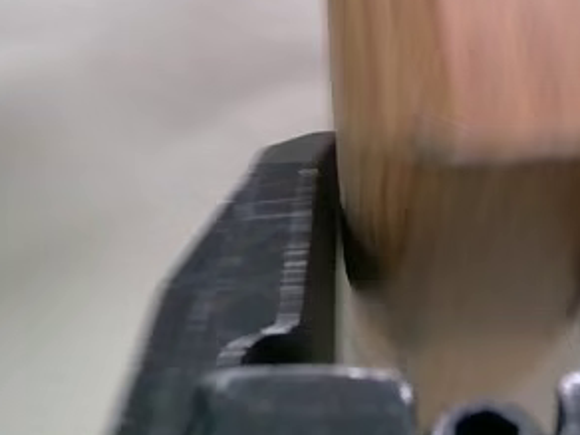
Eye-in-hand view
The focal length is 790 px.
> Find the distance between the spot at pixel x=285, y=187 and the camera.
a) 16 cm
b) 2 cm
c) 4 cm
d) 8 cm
d
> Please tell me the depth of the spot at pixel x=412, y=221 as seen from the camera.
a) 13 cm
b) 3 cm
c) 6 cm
c
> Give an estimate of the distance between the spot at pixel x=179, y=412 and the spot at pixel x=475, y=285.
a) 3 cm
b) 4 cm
a
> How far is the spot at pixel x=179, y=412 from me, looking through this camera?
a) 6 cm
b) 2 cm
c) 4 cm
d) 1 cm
a
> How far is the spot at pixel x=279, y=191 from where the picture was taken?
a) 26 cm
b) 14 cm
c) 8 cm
c
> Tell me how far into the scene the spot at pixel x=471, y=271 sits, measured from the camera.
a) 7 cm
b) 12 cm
a
